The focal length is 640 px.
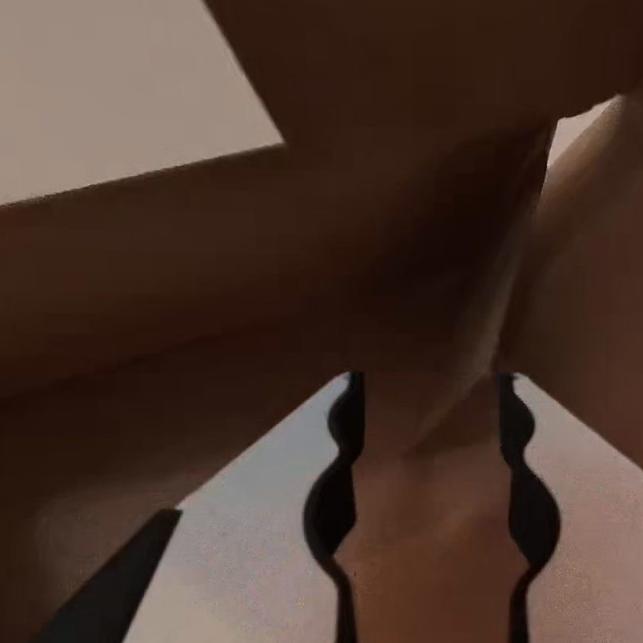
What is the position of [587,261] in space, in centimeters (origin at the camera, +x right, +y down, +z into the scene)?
(9.0, -1.9, 20.8)

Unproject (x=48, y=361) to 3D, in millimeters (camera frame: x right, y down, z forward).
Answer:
(-86, 17, 234)

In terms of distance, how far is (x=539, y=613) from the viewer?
6.8 cm

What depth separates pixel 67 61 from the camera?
0.977ft

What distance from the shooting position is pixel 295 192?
7.78 inches

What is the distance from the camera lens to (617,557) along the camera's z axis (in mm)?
75

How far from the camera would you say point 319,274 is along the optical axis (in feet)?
0.807

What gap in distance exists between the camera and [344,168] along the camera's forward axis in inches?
7.62

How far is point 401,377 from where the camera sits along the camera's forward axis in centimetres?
26.4

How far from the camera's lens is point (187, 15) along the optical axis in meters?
0.316

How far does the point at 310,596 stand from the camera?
3.00 inches
